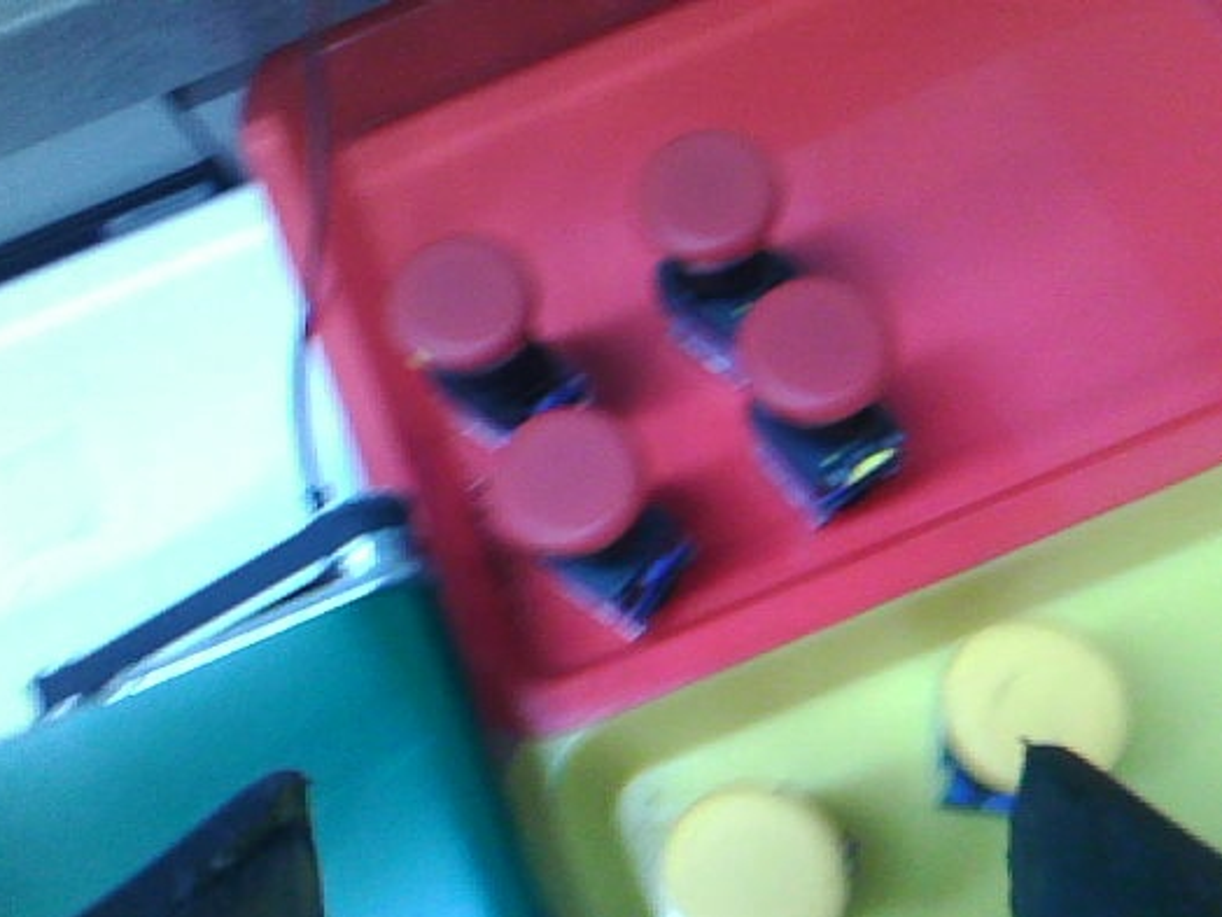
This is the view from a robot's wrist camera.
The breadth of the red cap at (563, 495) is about 36 millimetres.
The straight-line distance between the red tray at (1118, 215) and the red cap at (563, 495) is 206 millimetres.
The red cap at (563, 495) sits 266 millimetres from the camera.
